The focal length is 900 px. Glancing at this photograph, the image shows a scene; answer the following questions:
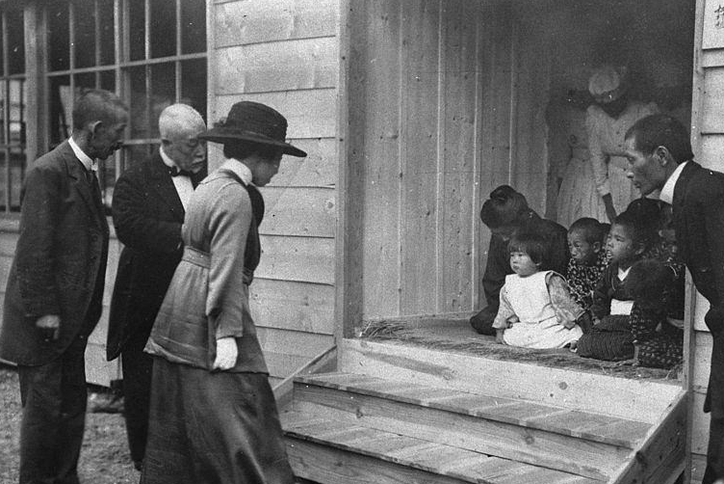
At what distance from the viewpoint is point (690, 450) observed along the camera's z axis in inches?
144

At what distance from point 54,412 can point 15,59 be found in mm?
4255

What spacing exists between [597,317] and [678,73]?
1.93 metres

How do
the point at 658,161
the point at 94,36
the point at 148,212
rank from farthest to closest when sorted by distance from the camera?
1. the point at 94,36
2. the point at 148,212
3. the point at 658,161

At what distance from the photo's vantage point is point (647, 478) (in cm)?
347

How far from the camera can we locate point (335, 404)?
4692 mm

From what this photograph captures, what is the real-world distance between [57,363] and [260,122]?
4.70 feet

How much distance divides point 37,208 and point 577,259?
2.93 meters

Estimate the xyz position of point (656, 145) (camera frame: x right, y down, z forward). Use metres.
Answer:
(1.11, -0.36, 3.39)

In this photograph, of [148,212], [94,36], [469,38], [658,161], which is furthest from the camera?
[94,36]

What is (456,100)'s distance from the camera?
5614mm

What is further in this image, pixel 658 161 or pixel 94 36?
pixel 94 36

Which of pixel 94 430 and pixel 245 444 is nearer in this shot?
pixel 245 444

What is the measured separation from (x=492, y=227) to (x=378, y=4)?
153 centimetres

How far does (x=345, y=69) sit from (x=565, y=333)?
6.10 ft

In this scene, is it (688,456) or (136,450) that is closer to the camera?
(688,456)

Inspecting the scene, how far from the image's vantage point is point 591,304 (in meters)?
5.09

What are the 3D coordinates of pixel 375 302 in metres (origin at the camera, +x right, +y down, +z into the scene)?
(0.08, 0.34, 5.14)

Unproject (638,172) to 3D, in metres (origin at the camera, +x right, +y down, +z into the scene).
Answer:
(1.06, -0.27, 3.45)

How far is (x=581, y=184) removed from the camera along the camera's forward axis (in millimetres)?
6196

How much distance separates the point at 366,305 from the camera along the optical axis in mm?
5090

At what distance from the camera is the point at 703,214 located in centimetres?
311

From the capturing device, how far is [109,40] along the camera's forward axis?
21.9ft
